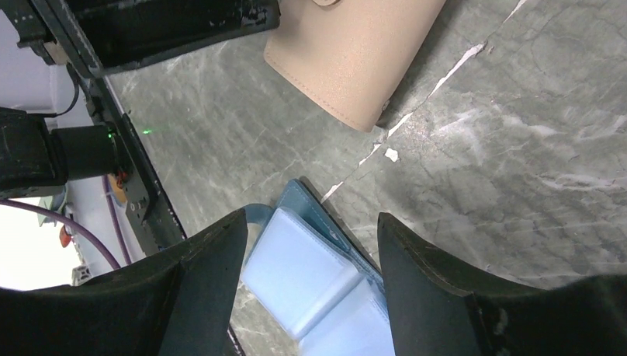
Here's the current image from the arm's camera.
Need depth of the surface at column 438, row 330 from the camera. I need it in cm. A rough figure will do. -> 7
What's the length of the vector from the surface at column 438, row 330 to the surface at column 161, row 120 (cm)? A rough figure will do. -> 35
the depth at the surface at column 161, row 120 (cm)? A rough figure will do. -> 35
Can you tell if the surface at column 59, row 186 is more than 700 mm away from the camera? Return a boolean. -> false
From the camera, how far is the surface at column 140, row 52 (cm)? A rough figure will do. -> 14
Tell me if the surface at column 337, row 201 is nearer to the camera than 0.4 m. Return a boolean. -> true
